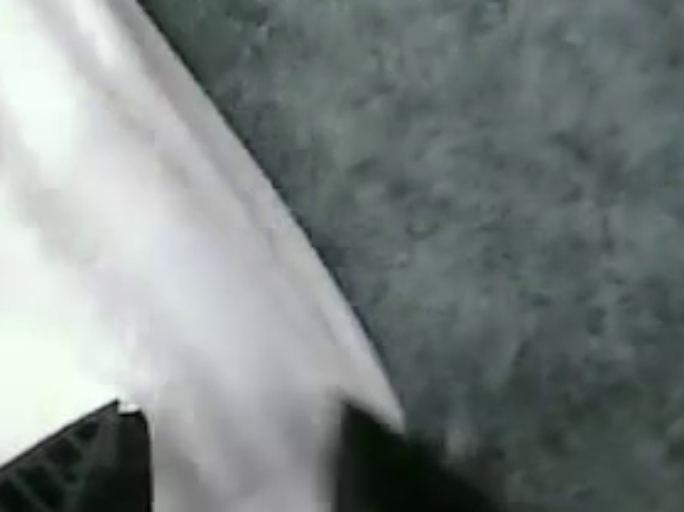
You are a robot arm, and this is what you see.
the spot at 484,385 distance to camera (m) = 0.126
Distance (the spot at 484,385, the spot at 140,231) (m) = 0.043
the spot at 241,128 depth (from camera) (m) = 0.131
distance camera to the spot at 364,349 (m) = 0.127
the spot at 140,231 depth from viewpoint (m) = 0.129
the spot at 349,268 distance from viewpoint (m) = 0.129
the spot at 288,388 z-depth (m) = 0.127
